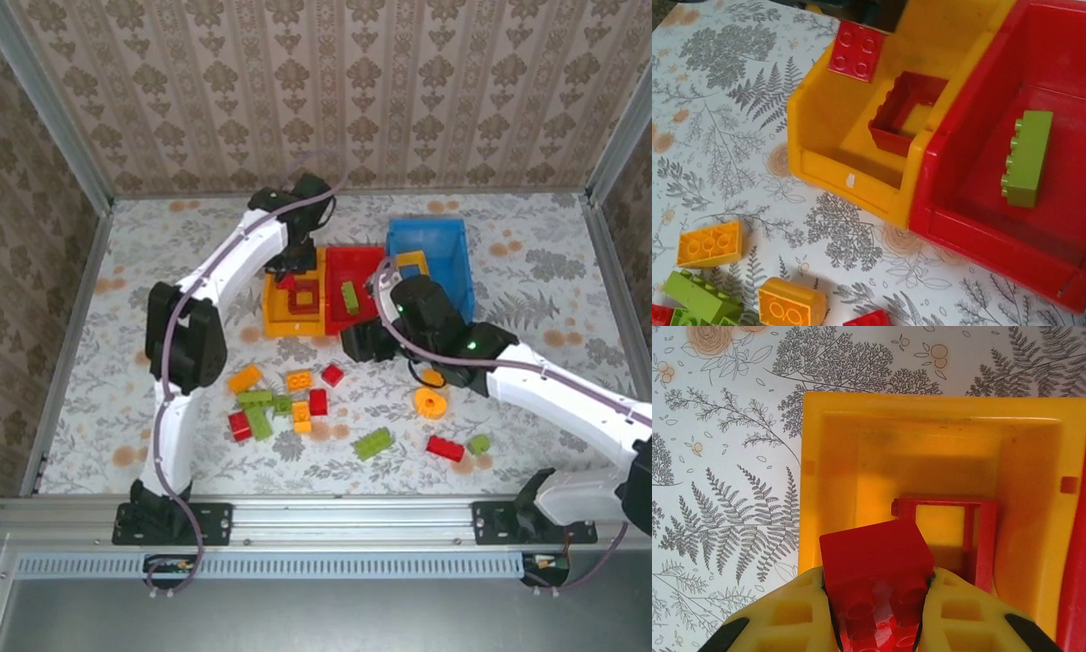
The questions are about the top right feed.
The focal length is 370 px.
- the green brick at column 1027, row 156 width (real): 2.3 cm
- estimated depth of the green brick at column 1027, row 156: 25.8 cm
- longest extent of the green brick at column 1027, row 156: 7.0 cm
